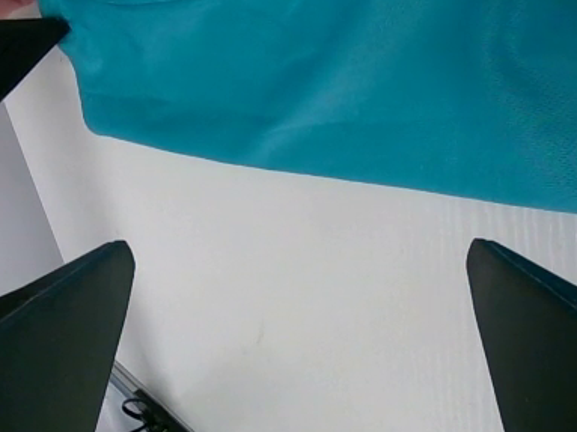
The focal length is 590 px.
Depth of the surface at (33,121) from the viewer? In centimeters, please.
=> About 69.8 centimeters.
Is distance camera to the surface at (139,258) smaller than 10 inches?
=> No.
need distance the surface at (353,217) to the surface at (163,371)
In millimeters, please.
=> ~467 millimeters
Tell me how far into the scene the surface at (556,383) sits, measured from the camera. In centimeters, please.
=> 9.9 centimeters.
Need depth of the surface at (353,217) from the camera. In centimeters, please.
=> About 32.2 centimeters from the camera.
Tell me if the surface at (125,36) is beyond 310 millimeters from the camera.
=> Yes.
